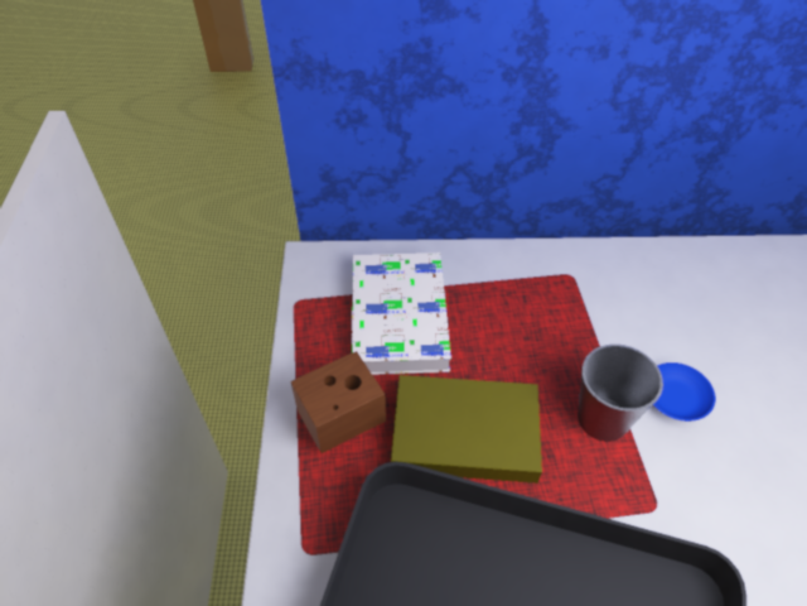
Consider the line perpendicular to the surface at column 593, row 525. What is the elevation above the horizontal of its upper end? ~0°
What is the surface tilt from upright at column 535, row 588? ~90°
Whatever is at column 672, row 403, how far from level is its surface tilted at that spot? ~1°
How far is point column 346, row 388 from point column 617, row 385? ~13 inches
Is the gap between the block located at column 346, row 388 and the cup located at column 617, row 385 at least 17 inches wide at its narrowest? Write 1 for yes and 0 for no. 0
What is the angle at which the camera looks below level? ~51°
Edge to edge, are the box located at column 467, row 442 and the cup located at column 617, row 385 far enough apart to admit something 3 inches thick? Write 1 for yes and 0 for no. 0
